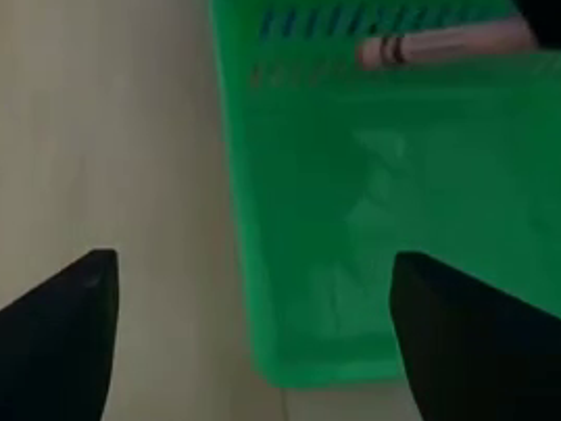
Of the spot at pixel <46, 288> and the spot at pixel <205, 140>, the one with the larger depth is the spot at pixel <205, 140>.
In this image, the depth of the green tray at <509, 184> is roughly 24.7 cm.
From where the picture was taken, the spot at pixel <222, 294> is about 21.5 cm away.
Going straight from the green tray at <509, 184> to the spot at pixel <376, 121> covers 5.1 cm.
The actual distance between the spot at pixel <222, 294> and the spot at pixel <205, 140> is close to 5.4 cm.
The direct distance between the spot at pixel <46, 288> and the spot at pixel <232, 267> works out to 13.3 cm.
